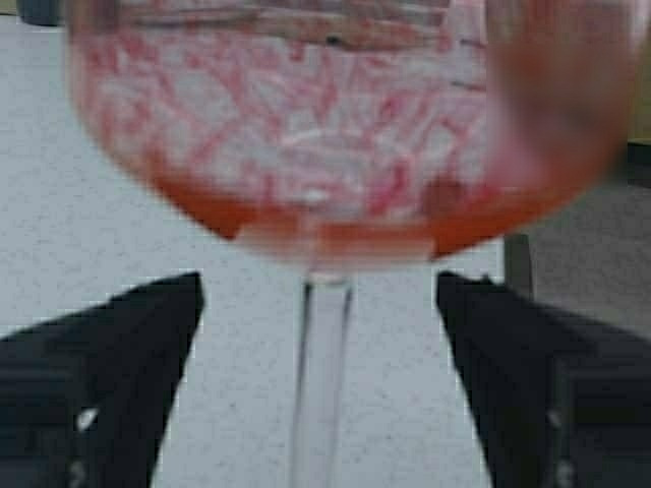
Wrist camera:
Is the point at (71, 146) further back in the scene than the point at (606, 293)? Yes or no?
=> no
Could you estimate how far the point at (220, 406) is from the camera?
=> 23.6 centimeters
I need to know: is the point at (109, 201) nearer the camera than the point at (289, 302) is? Yes or no?
=> no
What is the distance between the camera and the point at (408, 406)?
=> 24.1 centimeters
Find the distance between the point at (408, 406) and the point at (220, 406).
=> 6.7 centimeters
How far is the point at (71, 146) away from the point at (289, 302)?
=> 23.8 centimeters
Not the pixel distance, the real one: how far is the point at (109, 201) from the point at (272, 365)?
=> 17.5 centimeters
Is distance camera to the point at (272, 365) smaller than 50 centimeters? Yes or no?
=> yes
